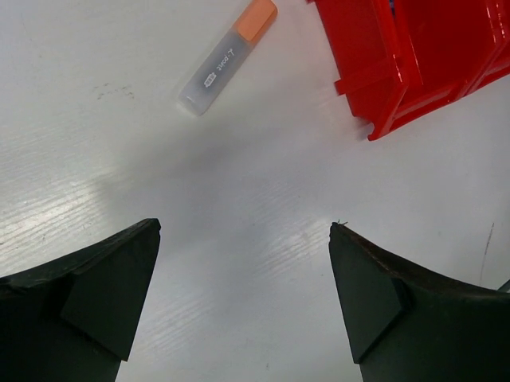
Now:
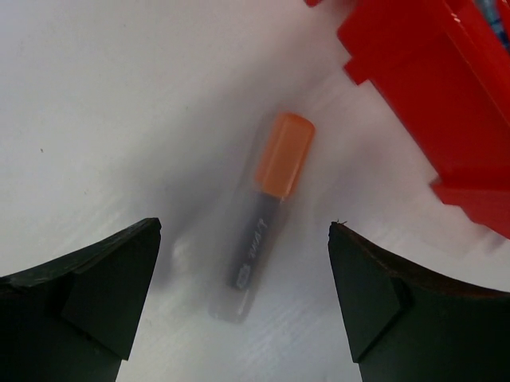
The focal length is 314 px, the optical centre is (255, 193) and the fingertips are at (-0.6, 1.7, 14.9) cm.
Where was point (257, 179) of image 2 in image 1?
[235, 25]
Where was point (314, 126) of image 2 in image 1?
[276, 8]
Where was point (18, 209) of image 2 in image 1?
out of view
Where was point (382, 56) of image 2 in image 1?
out of view
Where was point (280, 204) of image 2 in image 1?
[246, 43]
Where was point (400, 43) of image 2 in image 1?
out of view
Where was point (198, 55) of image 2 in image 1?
out of view
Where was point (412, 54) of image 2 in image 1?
out of view
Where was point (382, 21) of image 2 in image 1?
out of view
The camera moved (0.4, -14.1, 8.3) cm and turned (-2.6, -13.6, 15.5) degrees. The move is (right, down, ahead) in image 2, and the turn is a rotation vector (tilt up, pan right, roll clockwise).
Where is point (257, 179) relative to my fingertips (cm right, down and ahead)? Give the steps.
Same point in image 1: (235, 25)
Lens distortion: small
Without the rotation = (235, 25) rotated by (2.6, 13.6, -15.5) degrees = (262, 9)
Shift in y = 9 - 179 = -170 px
Pixels from centre = 9 - 193 = -184 px
Depth = (focal length * move down - pixels from centre * move ahead) / shift = (314 * (-14.1) - (-184) * 8.3) / (-170) = (-4427.4 - (-1527.2)) / (-170) = -2900.2 / (-170) = 17.1 cm
Right of the camera = (x - centre x) * depth / focal length = (257 - 255) * 17.1 / 314 = 0.1 cm
Down from the camera = (y - centre y) * depth / focal length = (179 - 193) * 17.1 / 314 = -0.8 cm
Offset = (right, down, depth) - fingertips = (0.1, -0.8, 17.1) - (-0.6, 1.7, 14.9) = (0.7, -2.5, 2.2) cm
Is that point where the fingertips would close? no
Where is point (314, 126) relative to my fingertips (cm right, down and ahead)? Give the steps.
Same point in image 1: (276, 8)
Lens distortion: small
Without the rotation = (276, 8) rotated by (2.6, 13.6, -15.5) degrees = (298, -26)
Shift in y = -26 - 126 = -152 px
Pixels from centre = -26 - 193 = -219 px
Depth = (focal length * move down - pixels from centre * move ahead) / shift = (314 * (-14.1) - (-219) * 8.3) / (-152) = (-4427.4 - (-1817.7)) / (-152) = -2609.7 / (-152) = 17.2 cm
Right of the camera = (x - centre x) * depth / focal length = (314 - 255) * 17.2 / 314 = 3.2 cm
Down from the camera = (y - centre y) * depth / focal length = (126 - 193) * 17.2 / 314 = -3.7 cm
Offset = (right, down, depth) - fingertips = (3.2, -3.7, 17.2) - (-0.6, 1.7, 14.9) = (3.8, -5.4, 2.3) cm
Is that point where the fingertips would close? no
